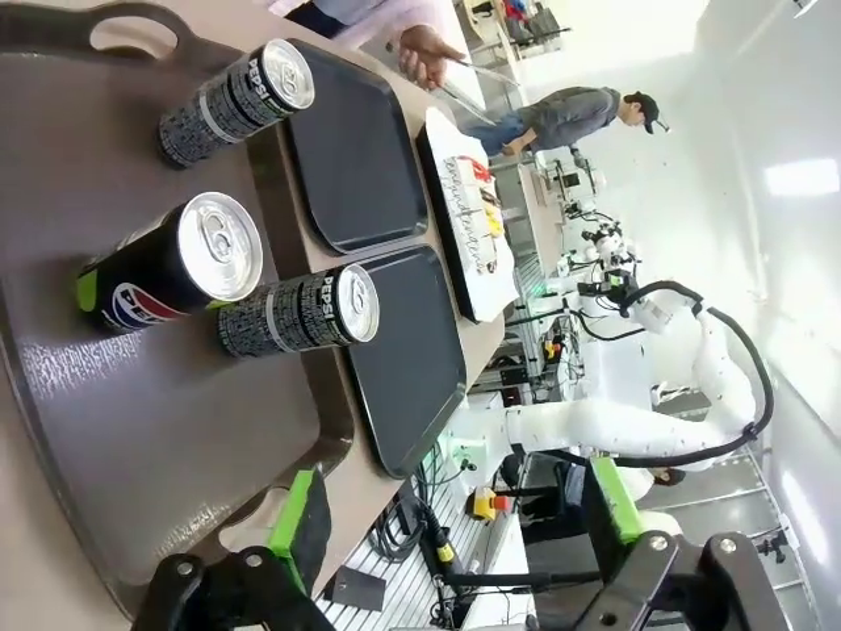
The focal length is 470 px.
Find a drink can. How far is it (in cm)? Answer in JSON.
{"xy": [319, 309], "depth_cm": 28.8}
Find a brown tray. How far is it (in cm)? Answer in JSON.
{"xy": [159, 433], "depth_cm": 27.3}
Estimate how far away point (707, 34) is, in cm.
304.2
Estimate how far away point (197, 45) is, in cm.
30.5
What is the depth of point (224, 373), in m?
0.334
